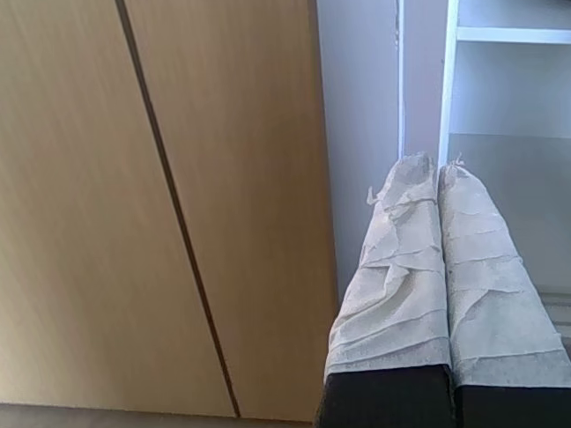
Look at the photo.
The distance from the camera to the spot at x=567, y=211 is 108.6 cm.
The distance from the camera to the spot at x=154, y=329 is 78.5 cm.
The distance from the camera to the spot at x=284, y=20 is 49.0 cm.
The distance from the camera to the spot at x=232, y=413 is 89.6 cm.
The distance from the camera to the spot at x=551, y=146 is 125.3 cm.
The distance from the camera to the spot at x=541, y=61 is 116.7 cm.
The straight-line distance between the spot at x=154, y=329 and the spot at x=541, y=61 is 94.1 cm.
